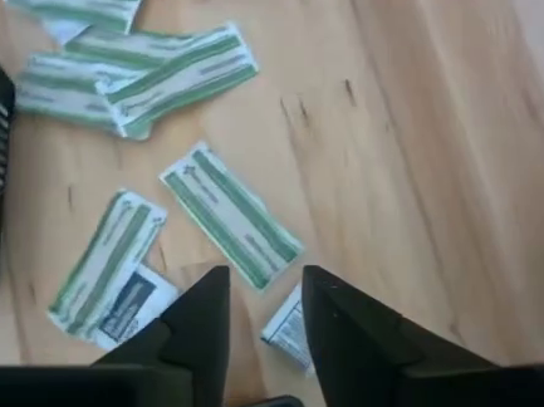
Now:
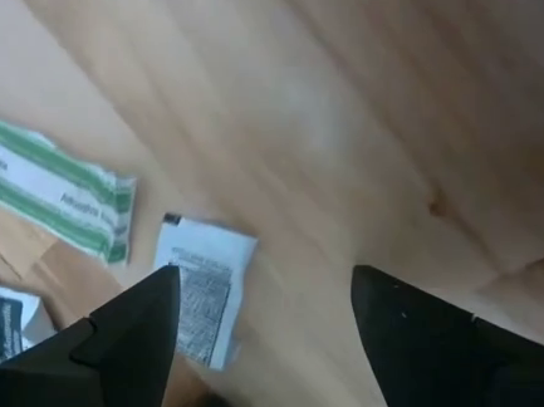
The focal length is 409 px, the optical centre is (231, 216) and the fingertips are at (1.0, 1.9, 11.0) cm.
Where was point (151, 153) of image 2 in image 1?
[320, 238]
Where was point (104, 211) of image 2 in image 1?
[271, 255]
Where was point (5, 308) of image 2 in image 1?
[137, 285]
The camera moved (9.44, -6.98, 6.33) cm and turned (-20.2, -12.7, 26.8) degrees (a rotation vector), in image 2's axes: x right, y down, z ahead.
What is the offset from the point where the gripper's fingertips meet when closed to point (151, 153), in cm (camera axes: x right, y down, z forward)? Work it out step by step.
In image 1: (320, 238)
Lens distortion: small
Corrected for the turn = (320, 238) rotated by (20.2, 12.7, -26.8) degrees = (392, 17)
Parallax in x = 392 - 151 = 241 px
Pixels from centre = 392 - 231 = 161 px
Depth = (focal length × move right - pixels from centre × move ahead) / parallax = (409 × 9.44 - 161 × 6.33) / 241 = (3860.96 - 1019.13) / 241 = 2841.83 / 241 = 11.8 cm
Right of the camera = (x - centre x) × depth / focal length = (151 - 231) × 11.8 / 409 = -2.3 cm
Down from the camera = (y - centre y) × depth / focal length = (153 - 216) × 11.8 / 409 = -1.8 cm
From the fingertips = (right, down, depth) - fingertips = (-2.3, -1.8, 11.8) - (1.0, 1.9, 11.0) = (-3.3, -3.7, 0.8) cm
Would the fingertips close on that exact spot? no
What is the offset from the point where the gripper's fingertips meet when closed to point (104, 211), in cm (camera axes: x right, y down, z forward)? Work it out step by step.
In image 1: (271, 255)
Lens distortion: small
Corrected for the turn = (271, 255) rotated by (20.2, 12.7, -26.8) degrees = (346, 64)
Parallax in x = 346 - 104 = 242 px
Pixels from centre = 346 - 231 = 115 px
Depth = (focal length × move right - pixels from centre × move ahead) / parallax = (409 × 9.44 - 115 × 6.33) / 242 = (3860.96 - 727.95) / 242 = 3133.01 / 242 = 12.9 cm
Right of the camera = (x - centre x) × depth / focal length = (104 - 231) × 12.9 / 409 = -4.0 cm
Down from the camera = (y - centre y) × depth / focal length = (211 - 216) × 12.9 / 409 = -0.2 cm
From the fingertips = (right, down, depth) - fingertips = (-4.0, -0.2, 12.9) - (1.0, 1.9, 11.0) = (-5.0, -2.1, 1.9) cm
Would the fingertips close on that exact spot? no
